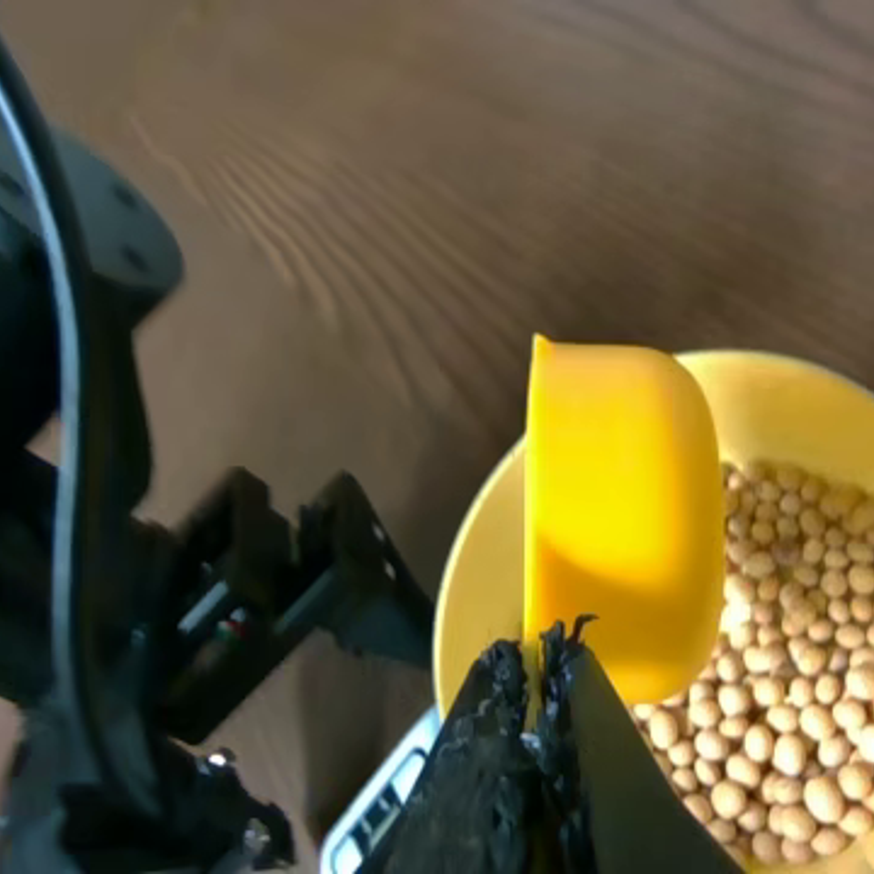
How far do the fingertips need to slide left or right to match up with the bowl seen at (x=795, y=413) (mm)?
Approximately 62 millimetres right.
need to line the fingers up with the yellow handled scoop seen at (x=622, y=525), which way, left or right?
For the yellow handled scoop seen at (x=622, y=525), it's right.
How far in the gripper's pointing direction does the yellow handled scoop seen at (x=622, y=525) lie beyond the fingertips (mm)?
Around 23 millimetres to go.
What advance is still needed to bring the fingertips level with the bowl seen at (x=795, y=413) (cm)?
About 8.8 centimetres, forward only.
